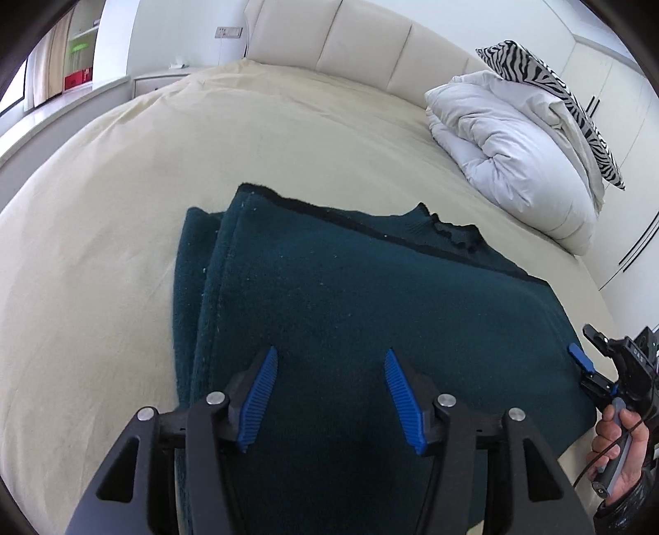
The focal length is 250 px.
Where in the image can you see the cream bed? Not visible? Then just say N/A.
(124,205)
